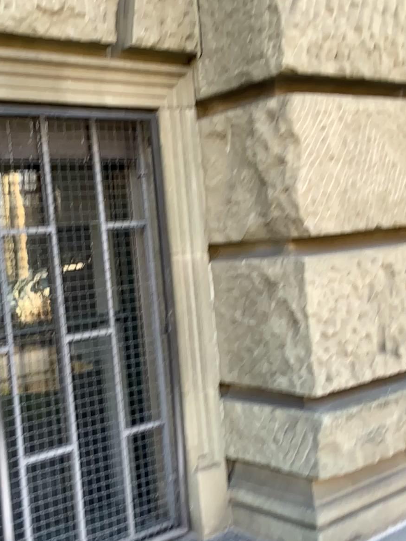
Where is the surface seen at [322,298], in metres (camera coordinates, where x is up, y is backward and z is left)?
(-0.09, -2.36, -0.38)

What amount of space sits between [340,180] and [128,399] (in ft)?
3.44

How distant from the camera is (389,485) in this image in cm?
263

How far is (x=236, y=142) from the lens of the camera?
246 cm

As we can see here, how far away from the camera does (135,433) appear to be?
2616 millimetres

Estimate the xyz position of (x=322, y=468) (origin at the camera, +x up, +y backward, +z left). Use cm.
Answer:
(-64, -237, -39)

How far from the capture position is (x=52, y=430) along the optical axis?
2.38 meters

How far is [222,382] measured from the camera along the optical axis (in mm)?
2606

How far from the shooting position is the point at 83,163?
2511 millimetres

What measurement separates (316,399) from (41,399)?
2.93 feet

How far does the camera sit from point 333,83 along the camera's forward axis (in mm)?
2434

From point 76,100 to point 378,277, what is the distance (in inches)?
46.2

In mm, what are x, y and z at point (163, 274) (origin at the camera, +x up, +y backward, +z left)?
(-13, -2631, 143)

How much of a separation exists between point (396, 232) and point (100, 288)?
1.06m

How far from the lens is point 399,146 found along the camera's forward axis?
8.79ft

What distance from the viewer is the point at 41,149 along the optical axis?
236 centimetres

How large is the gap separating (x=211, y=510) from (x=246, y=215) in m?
1.07
